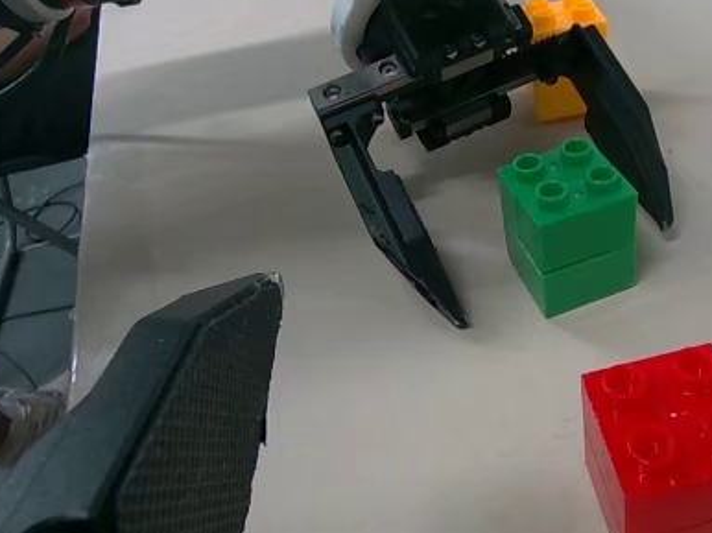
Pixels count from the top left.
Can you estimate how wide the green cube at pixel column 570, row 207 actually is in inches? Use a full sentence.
The green cube at pixel column 570, row 207 is approximately 1.5 in in width.
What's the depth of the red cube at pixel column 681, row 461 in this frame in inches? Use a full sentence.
The red cube at pixel column 681, row 461 appears at a camera distance of 5.3 in.
